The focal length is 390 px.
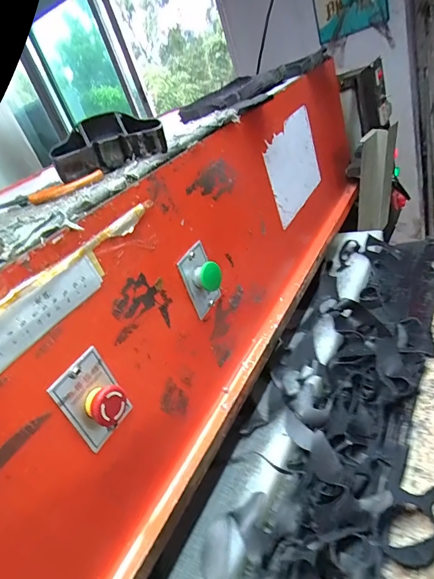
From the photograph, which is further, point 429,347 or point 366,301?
point 366,301

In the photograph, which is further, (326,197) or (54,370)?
(326,197)

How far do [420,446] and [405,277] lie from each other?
0.40 m

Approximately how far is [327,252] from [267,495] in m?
0.55

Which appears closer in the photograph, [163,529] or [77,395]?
[77,395]

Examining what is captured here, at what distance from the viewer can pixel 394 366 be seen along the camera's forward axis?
60.2 centimetres

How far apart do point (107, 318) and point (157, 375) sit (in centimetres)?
10.3

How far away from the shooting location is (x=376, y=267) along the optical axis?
850mm

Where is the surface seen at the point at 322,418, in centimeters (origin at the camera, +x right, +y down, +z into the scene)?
(14.9, 18.2, 55.7)

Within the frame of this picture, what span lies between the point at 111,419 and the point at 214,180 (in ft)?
1.09

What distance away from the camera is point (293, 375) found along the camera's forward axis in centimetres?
64.8

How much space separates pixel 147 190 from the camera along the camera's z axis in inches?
17.25

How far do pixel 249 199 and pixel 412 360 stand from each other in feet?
1.16

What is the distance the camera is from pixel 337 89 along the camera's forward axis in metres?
0.84

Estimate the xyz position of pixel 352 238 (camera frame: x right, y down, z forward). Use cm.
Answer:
(31.7, -12.0, 91.9)

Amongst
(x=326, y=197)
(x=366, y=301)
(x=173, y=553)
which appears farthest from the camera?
(x=326, y=197)

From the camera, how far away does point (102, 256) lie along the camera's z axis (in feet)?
1.29

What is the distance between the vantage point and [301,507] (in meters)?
0.48

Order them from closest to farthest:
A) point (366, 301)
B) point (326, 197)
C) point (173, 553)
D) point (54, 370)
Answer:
point (54, 370) < point (173, 553) < point (366, 301) < point (326, 197)

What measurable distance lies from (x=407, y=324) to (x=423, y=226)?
150.0 centimetres

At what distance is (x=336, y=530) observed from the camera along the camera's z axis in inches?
17.35

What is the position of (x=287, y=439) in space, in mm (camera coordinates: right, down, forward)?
(100, 211, 553)

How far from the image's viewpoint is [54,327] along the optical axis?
13.85 inches
